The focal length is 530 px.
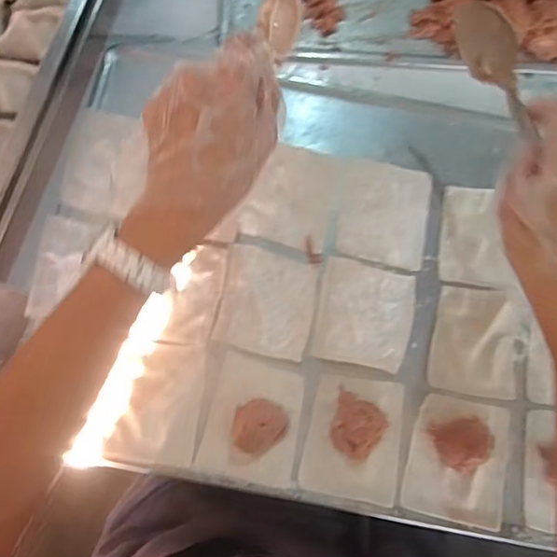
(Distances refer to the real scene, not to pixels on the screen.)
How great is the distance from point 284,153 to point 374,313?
0.15 metres

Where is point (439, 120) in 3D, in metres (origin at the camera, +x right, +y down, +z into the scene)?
(0.135, -0.132, 0.463)

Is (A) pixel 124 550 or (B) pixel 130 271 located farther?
(A) pixel 124 550

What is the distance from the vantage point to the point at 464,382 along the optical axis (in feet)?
1.34

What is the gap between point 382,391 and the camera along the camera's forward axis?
0.40m

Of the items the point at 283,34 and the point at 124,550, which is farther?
the point at 124,550

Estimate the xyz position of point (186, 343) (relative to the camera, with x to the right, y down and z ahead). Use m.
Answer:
(-0.071, 0.050, 0.396)

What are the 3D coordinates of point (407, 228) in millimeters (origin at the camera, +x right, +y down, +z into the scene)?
(102, -40, 437)

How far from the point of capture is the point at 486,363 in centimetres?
41.4

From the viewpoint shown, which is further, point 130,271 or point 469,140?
point 469,140

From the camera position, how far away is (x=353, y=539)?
453 mm

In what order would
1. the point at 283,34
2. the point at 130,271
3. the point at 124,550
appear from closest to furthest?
the point at 130,271, the point at 283,34, the point at 124,550

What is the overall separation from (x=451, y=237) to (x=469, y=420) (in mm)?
144

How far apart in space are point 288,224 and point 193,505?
252 millimetres

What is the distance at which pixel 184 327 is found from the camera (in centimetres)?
39.8

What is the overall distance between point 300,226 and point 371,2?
0.727ft

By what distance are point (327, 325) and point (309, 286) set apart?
33 mm

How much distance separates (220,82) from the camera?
11.86 inches

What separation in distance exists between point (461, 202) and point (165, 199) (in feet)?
0.84

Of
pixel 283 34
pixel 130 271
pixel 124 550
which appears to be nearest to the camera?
pixel 130 271

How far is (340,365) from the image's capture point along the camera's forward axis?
15.87 inches

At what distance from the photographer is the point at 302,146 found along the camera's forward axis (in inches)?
17.74

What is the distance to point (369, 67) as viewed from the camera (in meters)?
0.47
